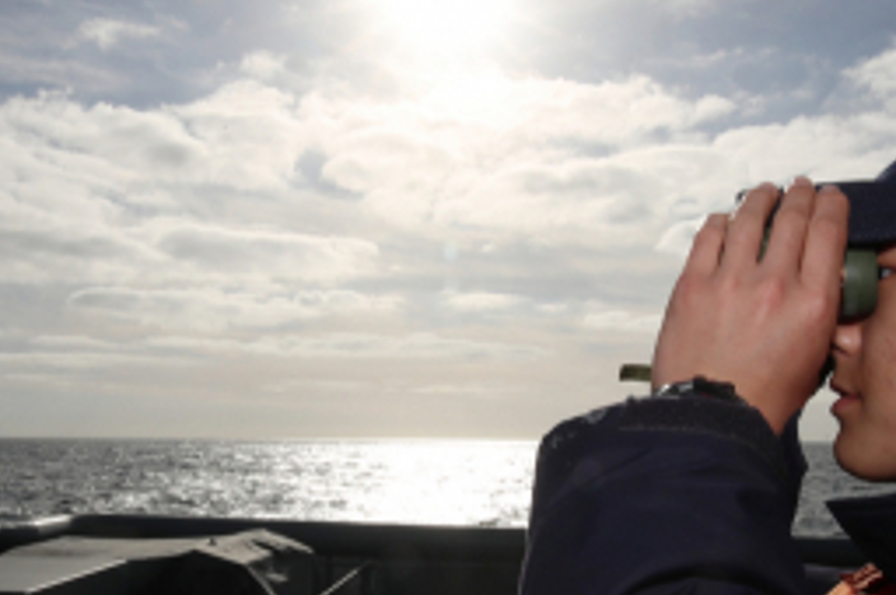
### Tell me the width of the binoculars at (848, 295) in the real world.
A) 16.8 centimetres
B) 30.8 centimetres
A

### Quick one: depth of the binoculars at (848, 295)?
A) 167.0 centimetres
B) 81.9 centimetres
B

